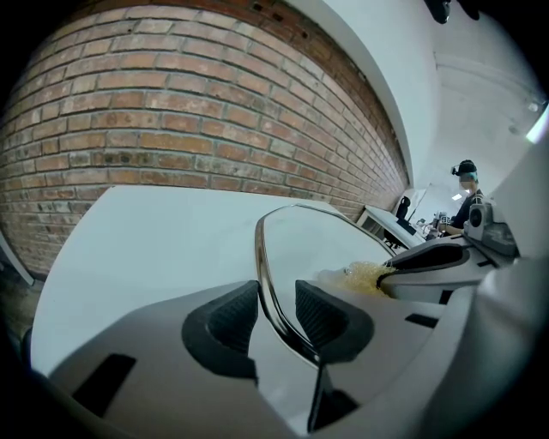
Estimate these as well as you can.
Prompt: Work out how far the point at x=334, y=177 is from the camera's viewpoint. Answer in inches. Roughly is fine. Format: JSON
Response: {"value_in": 28}

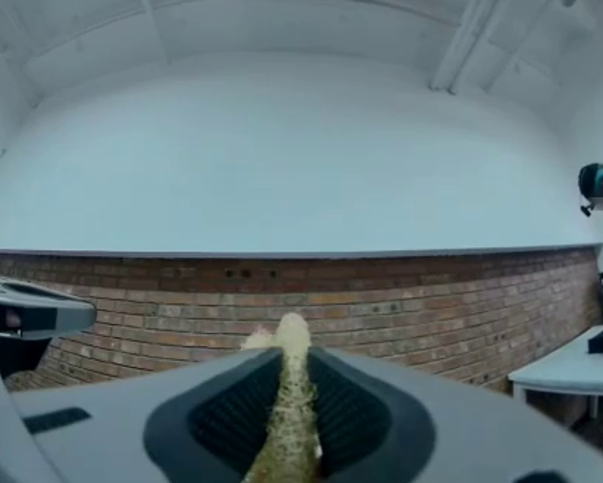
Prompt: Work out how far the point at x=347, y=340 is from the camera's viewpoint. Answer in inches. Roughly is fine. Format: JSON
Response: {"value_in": 35}

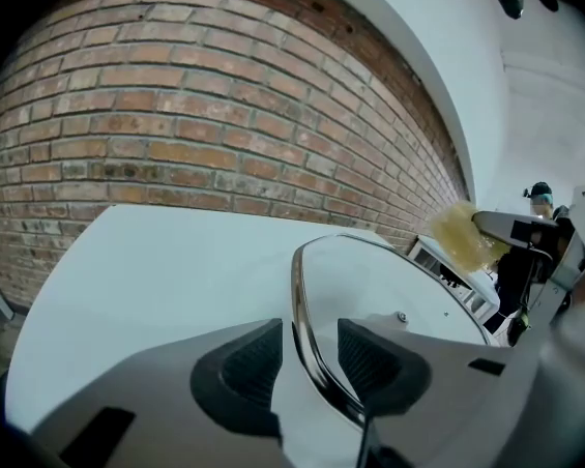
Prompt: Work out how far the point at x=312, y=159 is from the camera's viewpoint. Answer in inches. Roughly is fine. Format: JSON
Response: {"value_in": 18}

